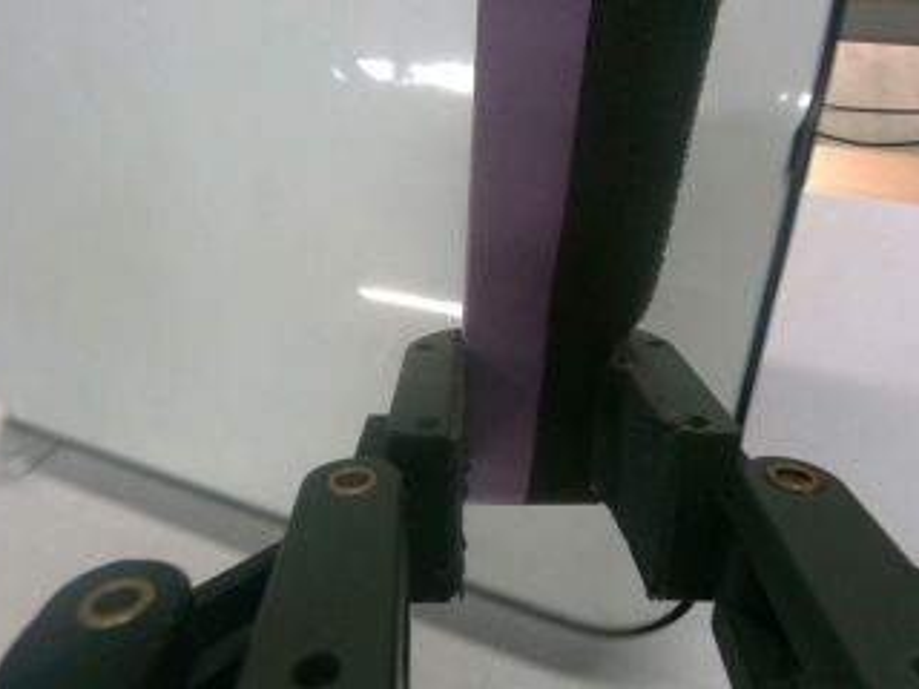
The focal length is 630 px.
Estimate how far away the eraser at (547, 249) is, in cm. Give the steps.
Actual size ≈ 2.7 cm
Endpoints: (469, 246), (661, 254)
Apparent size = √((661 − 469)² + (254 − 246)²) = 192 px
Depth = focal length × actual size / apparent size = 630 × 2.7 / 192 = 8.9 cm
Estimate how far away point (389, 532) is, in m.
0.06
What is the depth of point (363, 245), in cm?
19.8
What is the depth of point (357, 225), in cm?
19.8
